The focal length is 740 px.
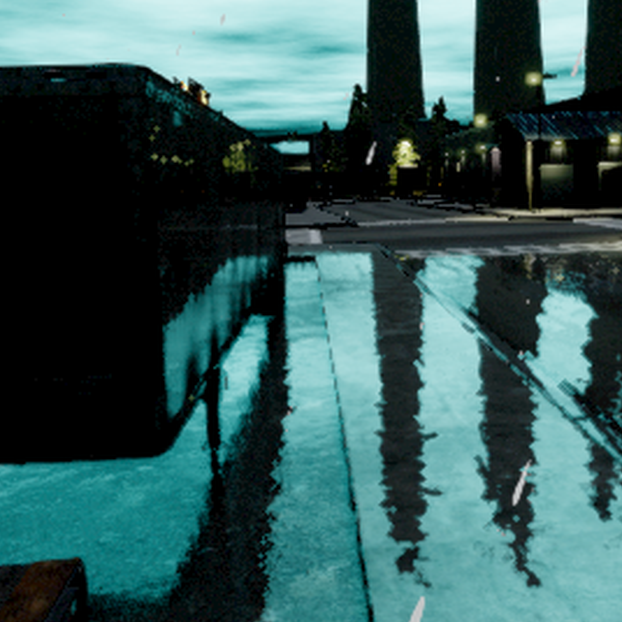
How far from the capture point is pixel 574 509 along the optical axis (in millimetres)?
6019

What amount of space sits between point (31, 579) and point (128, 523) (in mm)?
4401

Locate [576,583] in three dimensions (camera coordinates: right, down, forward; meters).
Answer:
(1.79, 1.80, 4.97)

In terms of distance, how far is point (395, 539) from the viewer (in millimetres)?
5747

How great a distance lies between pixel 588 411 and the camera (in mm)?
8291

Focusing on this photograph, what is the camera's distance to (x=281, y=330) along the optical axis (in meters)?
16.3

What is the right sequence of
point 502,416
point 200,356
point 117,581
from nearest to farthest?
point 117,581 → point 200,356 → point 502,416

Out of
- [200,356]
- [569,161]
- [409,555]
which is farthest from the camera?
[569,161]

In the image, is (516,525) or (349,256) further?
(349,256)

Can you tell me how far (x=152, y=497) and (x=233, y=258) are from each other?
324 cm

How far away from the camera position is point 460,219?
173 feet

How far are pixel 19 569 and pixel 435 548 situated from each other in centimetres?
318

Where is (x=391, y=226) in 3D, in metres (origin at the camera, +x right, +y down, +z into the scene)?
(5.34, -5.58, 47.67)

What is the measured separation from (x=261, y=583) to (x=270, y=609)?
38cm

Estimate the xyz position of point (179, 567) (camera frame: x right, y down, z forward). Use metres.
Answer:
(-1.06, 2.12, 6.54)

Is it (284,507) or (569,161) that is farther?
(569,161)

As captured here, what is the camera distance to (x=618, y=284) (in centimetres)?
1929

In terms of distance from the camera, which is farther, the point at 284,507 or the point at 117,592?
the point at 284,507

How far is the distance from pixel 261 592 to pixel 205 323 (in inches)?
106

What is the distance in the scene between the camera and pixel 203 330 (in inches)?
295

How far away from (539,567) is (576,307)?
1203cm

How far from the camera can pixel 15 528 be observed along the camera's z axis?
752 centimetres

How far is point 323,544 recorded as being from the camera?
675cm
